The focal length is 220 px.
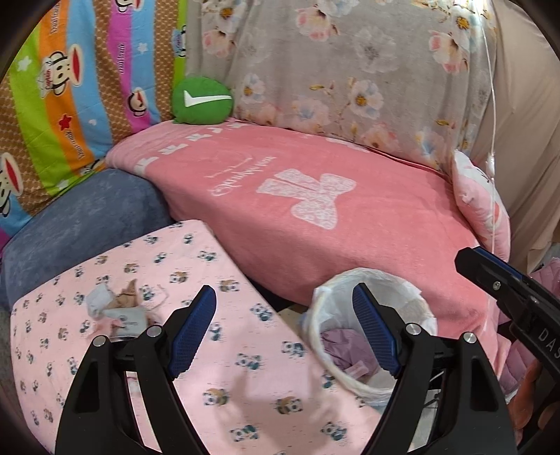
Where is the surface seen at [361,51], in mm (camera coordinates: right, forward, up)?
(308, 604, 717)

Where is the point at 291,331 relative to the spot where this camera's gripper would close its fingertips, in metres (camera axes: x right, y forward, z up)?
(0.010, 0.181, -0.126)

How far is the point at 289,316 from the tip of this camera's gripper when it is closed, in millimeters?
478

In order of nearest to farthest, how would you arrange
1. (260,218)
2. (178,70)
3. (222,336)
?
1. (222,336)
2. (260,218)
3. (178,70)

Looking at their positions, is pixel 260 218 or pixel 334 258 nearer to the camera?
pixel 334 258

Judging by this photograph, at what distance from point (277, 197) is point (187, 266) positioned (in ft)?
0.839

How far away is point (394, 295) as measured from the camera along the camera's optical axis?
39.0cm

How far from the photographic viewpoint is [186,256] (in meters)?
0.401

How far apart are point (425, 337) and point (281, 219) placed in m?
0.402

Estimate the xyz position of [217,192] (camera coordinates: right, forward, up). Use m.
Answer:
(-0.168, 0.511, 0.092)

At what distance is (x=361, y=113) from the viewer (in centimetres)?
79.4

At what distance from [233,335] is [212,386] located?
0.300ft

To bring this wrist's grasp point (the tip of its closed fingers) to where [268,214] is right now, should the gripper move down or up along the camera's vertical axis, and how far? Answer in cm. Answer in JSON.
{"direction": "up", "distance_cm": 6.7}

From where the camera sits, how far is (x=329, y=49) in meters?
0.653

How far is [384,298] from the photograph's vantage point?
40.9 cm

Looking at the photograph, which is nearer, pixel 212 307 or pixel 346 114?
pixel 212 307

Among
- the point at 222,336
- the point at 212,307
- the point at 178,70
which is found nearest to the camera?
the point at 212,307

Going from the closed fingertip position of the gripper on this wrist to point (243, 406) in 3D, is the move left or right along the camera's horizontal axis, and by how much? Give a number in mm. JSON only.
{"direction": "left", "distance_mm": 55}

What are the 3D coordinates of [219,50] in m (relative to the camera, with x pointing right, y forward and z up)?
(-0.341, 0.798, 0.932)

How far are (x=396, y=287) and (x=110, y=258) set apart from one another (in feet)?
2.013

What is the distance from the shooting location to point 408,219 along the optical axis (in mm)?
511

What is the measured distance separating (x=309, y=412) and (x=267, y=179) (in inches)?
21.26

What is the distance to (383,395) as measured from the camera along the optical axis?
0.216 meters

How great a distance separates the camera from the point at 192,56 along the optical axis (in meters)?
0.806

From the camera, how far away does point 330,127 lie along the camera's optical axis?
0.910 m

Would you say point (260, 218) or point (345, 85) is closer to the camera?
point (260, 218)

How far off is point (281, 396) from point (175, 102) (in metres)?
1.267
